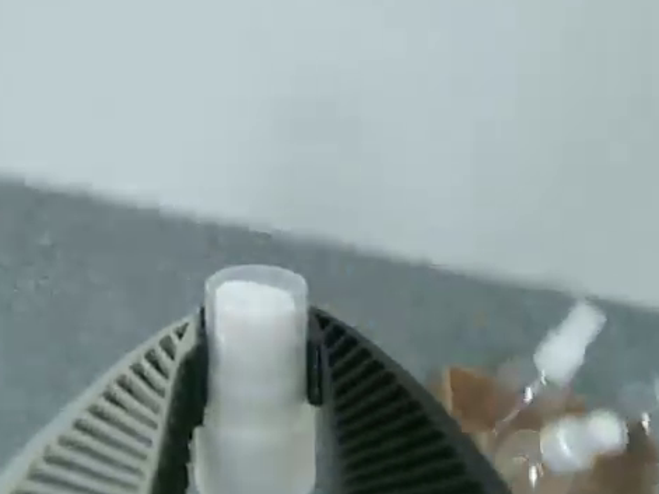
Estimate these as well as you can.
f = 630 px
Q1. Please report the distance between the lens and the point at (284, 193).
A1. 57.1 centimetres

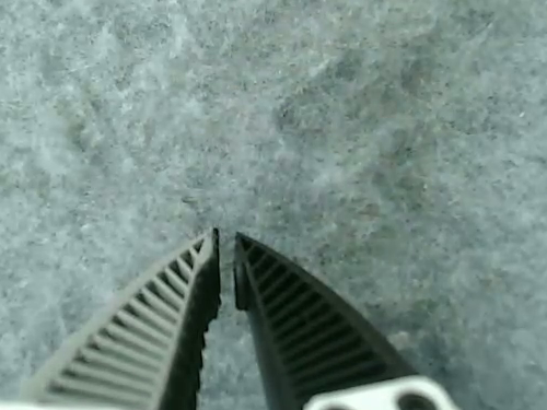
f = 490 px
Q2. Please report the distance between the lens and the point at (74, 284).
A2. 14.2 centimetres

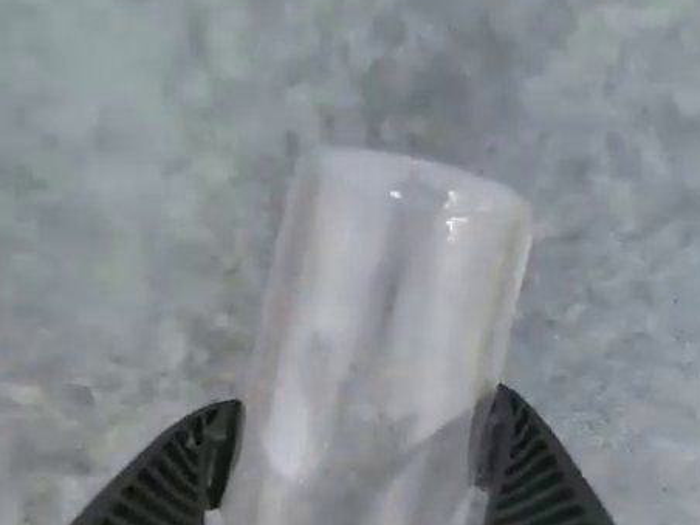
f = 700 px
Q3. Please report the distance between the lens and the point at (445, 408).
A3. 13.3 centimetres

